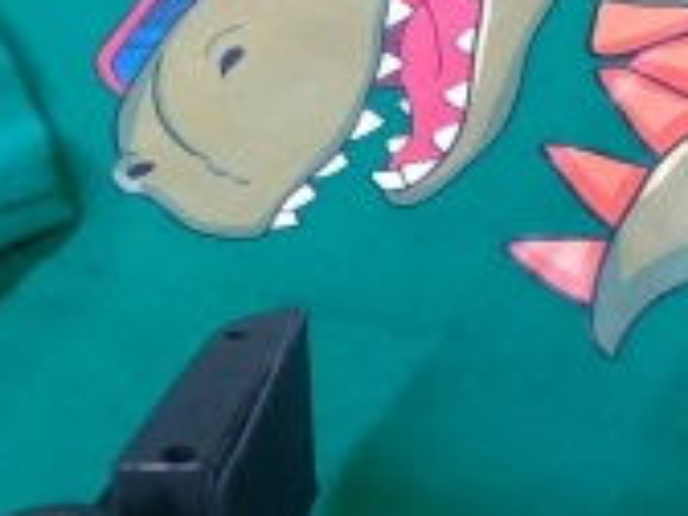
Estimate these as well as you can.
- Now determine: the surface at (518, 210) or the surface at (190, 395), which is farther from the camera?
[A] the surface at (190, 395) [B] the surface at (518, 210)
- B
- Along the viewing direction, how far away is the surface at (366, 198)?
[A] 134 cm [B] 62 cm [C] 29 cm [D] 13 cm
- D
- What is the distance between the camera and the surface at (608, 227)?
[A] 37 cm [B] 25 cm [C] 12 cm [D] 18 cm
- C
- What distance is the surface at (653, 501) from the camera at?
[A] 3 cm [B] 9 cm [C] 5 cm
- B
